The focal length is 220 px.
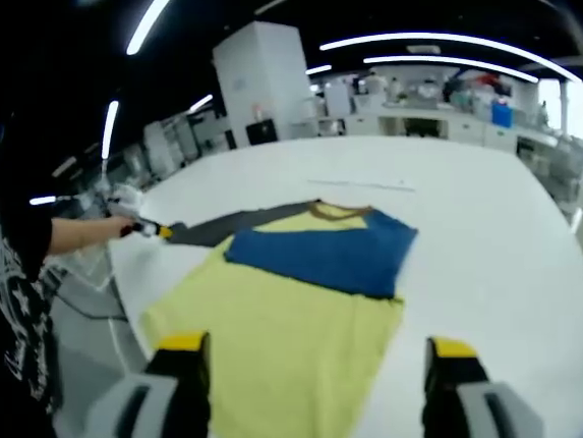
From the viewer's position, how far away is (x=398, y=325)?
193 mm

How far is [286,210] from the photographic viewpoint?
1.602 ft

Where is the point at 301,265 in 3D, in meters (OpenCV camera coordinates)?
(0.015, 0.070, 0.318)

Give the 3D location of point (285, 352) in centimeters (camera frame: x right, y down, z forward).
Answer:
(-1.0, 14.6, 20.3)

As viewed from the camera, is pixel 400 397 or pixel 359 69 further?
pixel 359 69

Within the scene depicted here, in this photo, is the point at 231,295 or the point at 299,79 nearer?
the point at 231,295

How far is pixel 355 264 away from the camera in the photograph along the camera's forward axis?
0.946 ft

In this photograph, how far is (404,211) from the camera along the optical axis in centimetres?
37.6

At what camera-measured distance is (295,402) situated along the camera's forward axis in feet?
0.491

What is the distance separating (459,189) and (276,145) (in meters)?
1.118

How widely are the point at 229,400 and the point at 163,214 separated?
2.533ft

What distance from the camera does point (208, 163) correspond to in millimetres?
1452

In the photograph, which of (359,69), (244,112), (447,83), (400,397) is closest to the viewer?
(400,397)

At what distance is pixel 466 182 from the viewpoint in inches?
16.31

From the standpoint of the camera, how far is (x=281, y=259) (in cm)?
34.2

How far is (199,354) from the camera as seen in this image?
76mm

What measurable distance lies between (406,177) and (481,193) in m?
0.210

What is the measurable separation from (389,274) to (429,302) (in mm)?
67

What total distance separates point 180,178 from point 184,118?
4.636 meters

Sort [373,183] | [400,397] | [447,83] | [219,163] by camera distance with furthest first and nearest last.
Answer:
[447,83]
[219,163]
[373,183]
[400,397]

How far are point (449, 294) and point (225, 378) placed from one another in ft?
0.945

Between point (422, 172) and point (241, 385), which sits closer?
point (241, 385)

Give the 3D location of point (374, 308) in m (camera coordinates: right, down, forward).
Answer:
(0.097, 0.104, 0.221)
